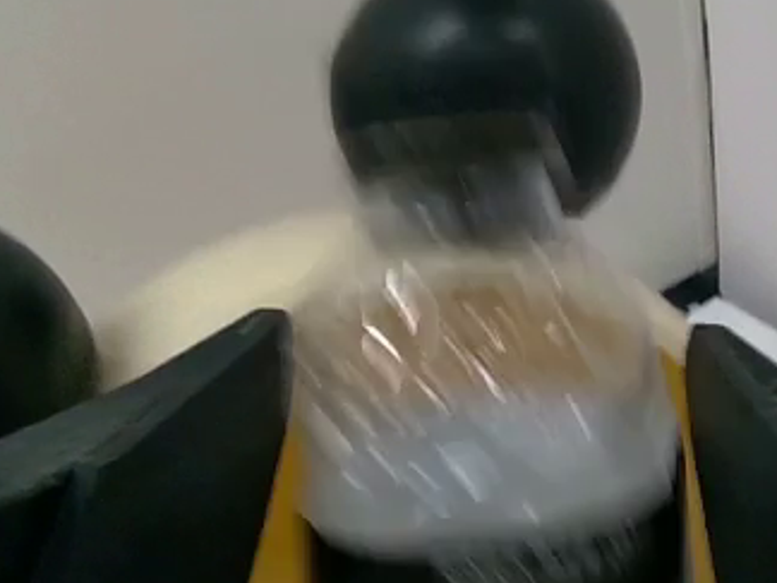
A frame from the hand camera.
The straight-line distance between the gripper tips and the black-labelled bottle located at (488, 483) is 0.04 meters.
